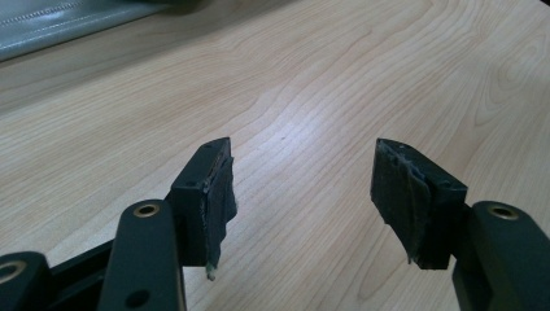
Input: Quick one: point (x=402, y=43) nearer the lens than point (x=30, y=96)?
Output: No.
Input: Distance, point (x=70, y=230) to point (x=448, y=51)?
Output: 34.9 cm.
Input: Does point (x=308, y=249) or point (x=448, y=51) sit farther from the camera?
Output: Point (x=448, y=51).
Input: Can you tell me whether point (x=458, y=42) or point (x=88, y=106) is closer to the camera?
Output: Point (x=88, y=106).
